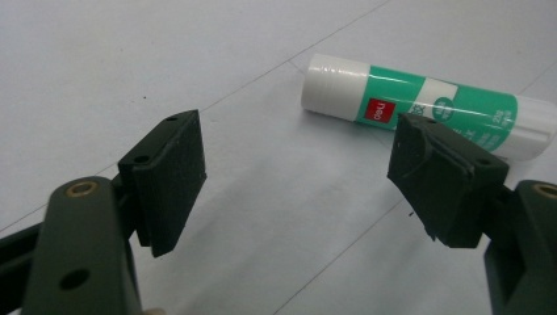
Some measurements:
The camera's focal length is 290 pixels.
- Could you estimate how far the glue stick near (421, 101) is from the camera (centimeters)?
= 11.4
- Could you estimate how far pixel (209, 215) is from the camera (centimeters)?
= 12.0
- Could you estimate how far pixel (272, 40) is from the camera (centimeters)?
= 16.7
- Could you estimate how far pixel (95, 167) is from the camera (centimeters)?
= 13.3
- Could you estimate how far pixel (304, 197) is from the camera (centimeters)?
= 12.2
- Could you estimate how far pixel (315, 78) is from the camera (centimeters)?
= 12.4
